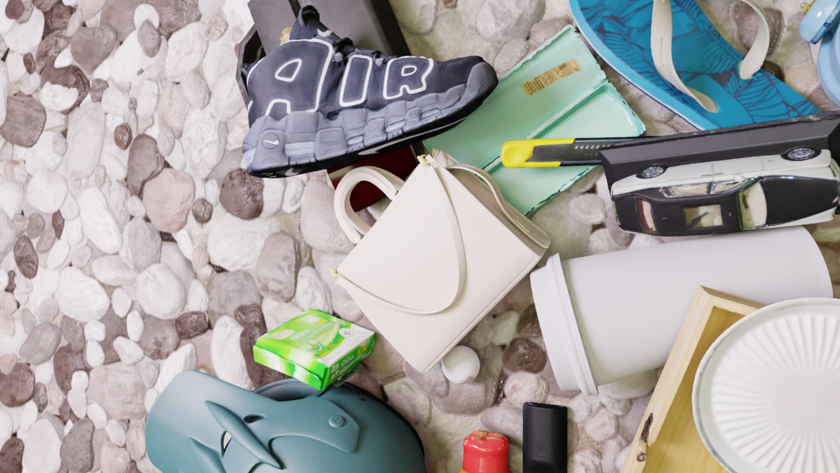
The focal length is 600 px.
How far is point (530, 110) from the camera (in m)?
0.59
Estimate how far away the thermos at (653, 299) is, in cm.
52.9
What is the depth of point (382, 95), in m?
0.53
